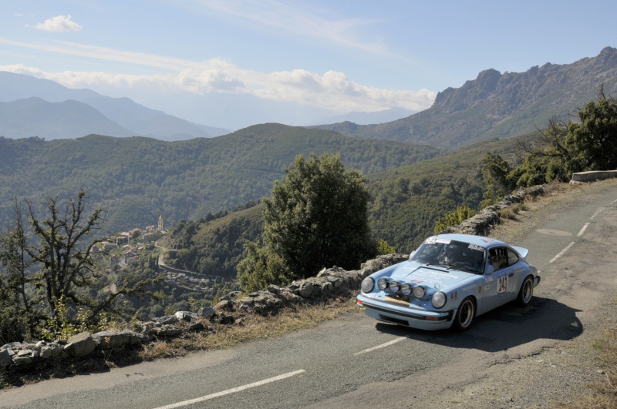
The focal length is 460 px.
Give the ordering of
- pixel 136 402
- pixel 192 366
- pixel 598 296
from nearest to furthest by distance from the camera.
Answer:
pixel 136 402
pixel 192 366
pixel 598 296

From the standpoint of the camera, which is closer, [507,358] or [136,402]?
[136,402]

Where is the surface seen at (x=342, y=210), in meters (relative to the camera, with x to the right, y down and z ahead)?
(2.08, 0.38, 28.45)

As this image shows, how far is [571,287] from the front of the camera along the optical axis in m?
11.5

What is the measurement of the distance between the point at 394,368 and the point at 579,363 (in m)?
2.97

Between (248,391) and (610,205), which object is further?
(610,205)

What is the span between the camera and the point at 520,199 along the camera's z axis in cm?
2447

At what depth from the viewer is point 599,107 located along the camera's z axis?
3991 cm

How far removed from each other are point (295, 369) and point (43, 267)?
23215 millimetres

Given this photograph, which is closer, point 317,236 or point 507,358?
point 507,358

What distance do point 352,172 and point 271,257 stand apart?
770 cm

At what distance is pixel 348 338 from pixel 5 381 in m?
5.23

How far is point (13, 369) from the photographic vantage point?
21.0 feet

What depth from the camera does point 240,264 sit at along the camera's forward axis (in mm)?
34719

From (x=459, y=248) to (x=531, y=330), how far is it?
201 centimetres

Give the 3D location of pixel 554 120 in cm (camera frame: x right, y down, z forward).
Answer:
(2836, -968, 5291)

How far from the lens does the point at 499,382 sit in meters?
6.57

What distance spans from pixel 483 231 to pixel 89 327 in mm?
14447

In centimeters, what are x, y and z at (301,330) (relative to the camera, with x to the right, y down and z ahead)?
(-13, 242, 879)

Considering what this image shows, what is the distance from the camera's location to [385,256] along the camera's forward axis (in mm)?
13328

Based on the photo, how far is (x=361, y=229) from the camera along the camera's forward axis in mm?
28719

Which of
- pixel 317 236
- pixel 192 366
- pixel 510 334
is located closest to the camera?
pixel 192 366

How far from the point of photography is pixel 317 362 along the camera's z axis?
283 inches
